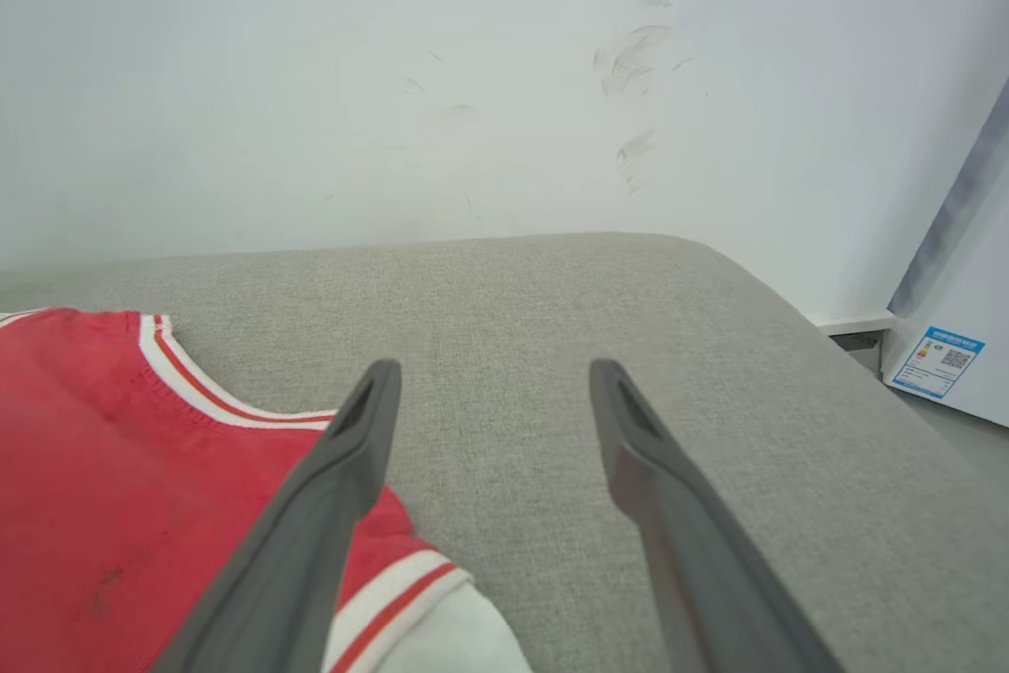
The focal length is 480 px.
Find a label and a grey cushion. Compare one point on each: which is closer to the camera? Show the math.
Label: pixel (937, 361), depth: about 68.4 cm
Grey cushion: pixel (599, 322), depth: about 29.5 cm
Comparison: 29.5 < 68.4
Closer: grey cushion
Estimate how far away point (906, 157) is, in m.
0.638
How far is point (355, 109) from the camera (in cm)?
50.5
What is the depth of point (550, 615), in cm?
15.8
